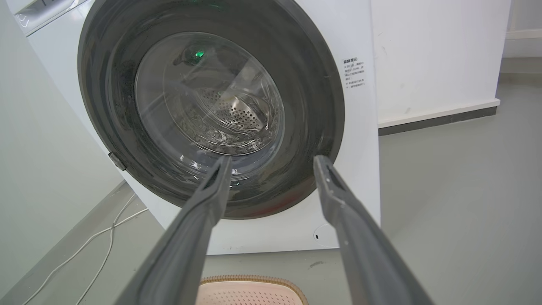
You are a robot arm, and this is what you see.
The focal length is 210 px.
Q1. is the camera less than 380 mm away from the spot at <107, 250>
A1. no

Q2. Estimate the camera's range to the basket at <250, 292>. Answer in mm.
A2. The camera is 486 mm from the basket at <250, 292>.

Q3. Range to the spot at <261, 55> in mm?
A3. Approximately 325 mm.

